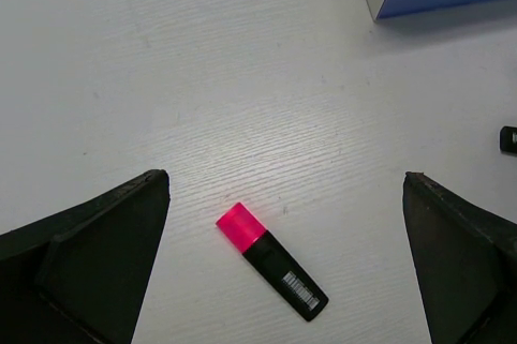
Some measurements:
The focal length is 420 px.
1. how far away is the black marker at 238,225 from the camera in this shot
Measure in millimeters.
About 325 mm.
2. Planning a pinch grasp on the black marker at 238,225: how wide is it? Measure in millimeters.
That'd be about 25 mm.
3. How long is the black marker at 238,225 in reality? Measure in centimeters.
About 10.2 cm.
